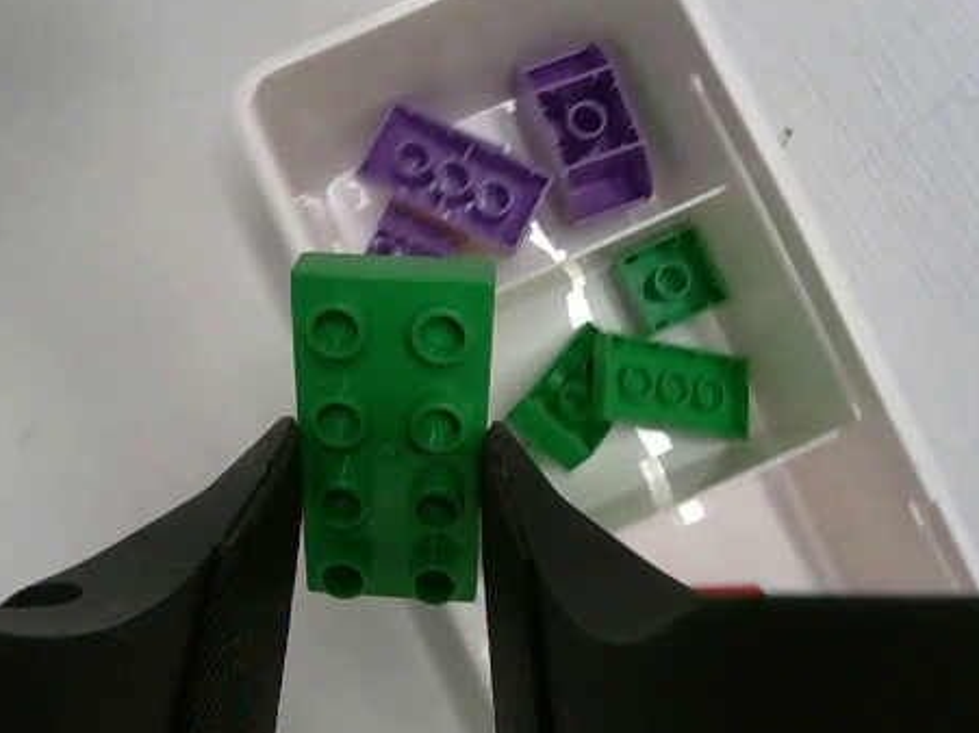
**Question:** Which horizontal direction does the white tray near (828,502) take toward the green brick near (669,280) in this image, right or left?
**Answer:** Left.

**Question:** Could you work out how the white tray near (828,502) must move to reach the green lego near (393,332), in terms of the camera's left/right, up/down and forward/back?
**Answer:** Left 16 centimetres, up 6 centimetres, back 19 centimetres.

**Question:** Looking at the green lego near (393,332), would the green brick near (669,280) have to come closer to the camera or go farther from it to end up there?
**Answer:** Closer.

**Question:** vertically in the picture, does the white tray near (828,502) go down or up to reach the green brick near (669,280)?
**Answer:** Up.

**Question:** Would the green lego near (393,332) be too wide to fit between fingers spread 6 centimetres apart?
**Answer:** Nope.

